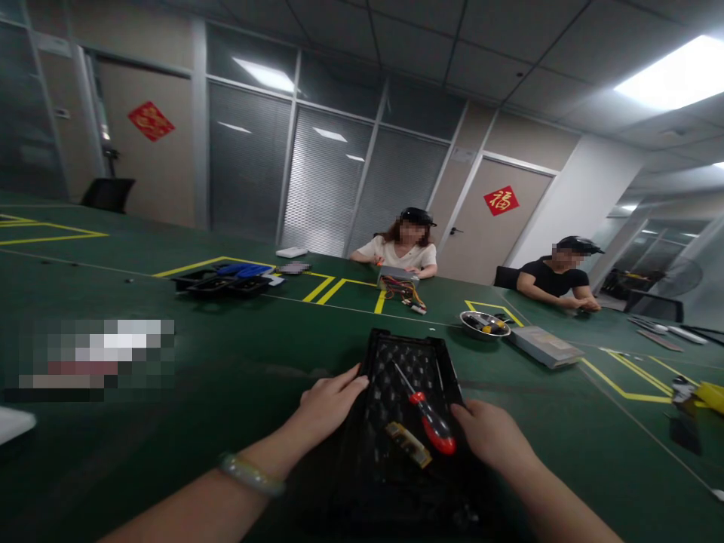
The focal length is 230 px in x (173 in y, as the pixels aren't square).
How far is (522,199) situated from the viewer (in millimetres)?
2686

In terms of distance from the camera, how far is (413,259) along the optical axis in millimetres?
1400

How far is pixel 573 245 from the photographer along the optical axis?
3.792 feet

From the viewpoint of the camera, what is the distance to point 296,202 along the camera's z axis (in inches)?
162.47

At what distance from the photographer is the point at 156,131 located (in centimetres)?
386.9

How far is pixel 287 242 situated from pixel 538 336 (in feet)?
13.070

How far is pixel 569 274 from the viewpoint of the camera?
1.306m

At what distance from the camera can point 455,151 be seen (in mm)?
2586

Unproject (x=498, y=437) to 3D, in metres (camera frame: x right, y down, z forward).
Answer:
(0.171, 0.282, 0.257)

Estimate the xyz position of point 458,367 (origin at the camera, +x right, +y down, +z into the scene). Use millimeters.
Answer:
(223, 299, 503)

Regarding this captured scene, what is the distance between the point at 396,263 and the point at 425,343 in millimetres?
977

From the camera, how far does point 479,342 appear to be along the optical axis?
61.7 centimetres

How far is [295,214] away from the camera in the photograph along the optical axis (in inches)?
169.19

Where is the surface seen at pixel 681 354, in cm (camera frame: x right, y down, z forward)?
(138.8, 48.5, 70.8)

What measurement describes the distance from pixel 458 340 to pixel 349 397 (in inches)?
16.44

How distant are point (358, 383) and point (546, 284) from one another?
1746mm
